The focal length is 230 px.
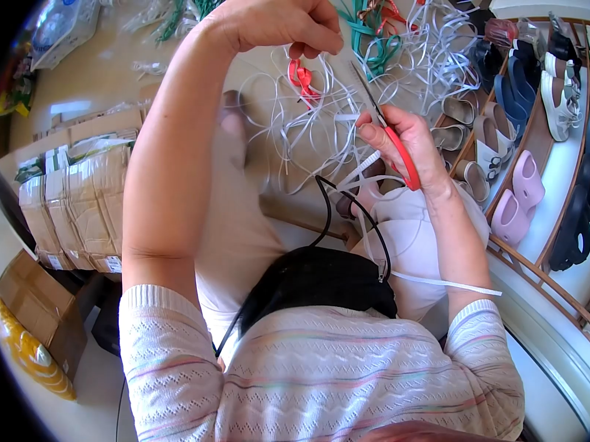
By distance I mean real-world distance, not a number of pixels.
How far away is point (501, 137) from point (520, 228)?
28.2 centimetres

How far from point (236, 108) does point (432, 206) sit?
53.7 cm

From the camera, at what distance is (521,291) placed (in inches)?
13.90

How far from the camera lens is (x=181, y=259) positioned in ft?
0.641

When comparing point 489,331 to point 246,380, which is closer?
point 246,380

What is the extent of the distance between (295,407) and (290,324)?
0.298 feet

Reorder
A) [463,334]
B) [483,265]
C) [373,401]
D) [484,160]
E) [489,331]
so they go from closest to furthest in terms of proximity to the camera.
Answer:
[373,401], [489,331], [463,334], [483,265], [484,160]

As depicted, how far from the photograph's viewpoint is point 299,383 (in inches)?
5.81

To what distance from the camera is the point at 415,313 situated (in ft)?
1.136

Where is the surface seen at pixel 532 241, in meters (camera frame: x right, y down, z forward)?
(0.731, 0.076, 0.408)

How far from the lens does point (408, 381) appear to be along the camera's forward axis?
0.505 ft

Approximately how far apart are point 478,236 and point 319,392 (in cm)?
27.2

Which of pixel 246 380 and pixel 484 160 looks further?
pixel 484 160

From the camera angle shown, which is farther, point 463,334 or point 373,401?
point 463,334

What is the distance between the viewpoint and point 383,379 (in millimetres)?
153

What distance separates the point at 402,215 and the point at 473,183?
318 millimetres

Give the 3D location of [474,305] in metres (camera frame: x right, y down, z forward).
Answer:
(0.232, 0.117, 0.214)

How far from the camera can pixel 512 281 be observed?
384 mm

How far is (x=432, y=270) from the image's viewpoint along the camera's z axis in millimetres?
327

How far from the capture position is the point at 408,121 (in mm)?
202

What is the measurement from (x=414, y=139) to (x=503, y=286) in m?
0.549

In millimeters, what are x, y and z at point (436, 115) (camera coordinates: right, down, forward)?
(503, -386, 640)

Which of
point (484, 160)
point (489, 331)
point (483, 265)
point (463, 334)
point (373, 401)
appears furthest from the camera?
point (484, 160)
